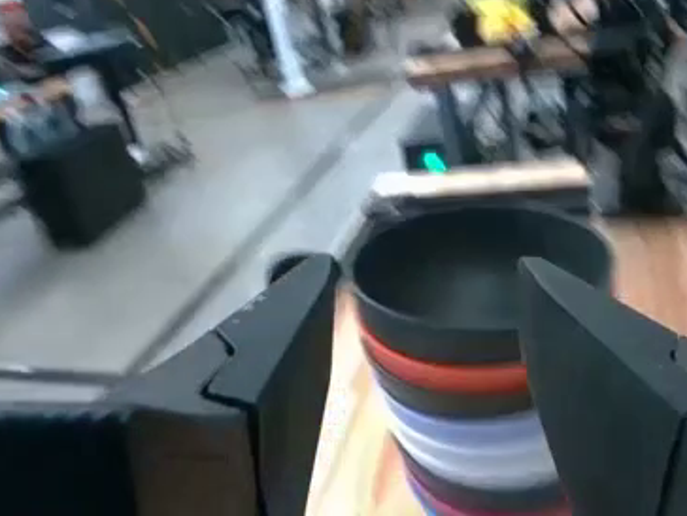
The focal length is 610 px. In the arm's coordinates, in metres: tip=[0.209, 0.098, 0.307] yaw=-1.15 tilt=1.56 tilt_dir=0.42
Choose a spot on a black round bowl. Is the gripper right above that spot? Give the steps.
Black round bowl: pixel (461, 405)
Where the gripper would land: below the image
Error right in the image ≈ -0.005 m
Error up in the image ≈ 0.152 m
Image right, in the arm's axes = (cos(yaw), sin(yaw)) = (cos(-1.15), sin(-1.15)) = (0.408, -0.913)
Image up, in the arm's axes = (-sin(yaw), cos(yaw)) = (0.913, 0.408)
Move = error right × image right + error up × image up = -0.005 × (0.408, -0.913) + 0.152 × (0.913, 0.408) = (0.137, 0.067) m
New position = tip + move = (0.209, 0.098) + (0.137, 0.067) = (0.346, 0.165) m
Distance to move = √(0.137² + 0.067²) = 0.153 m
Lined up (within 0.02 m)? 0.153 ≥ 0.02, so no
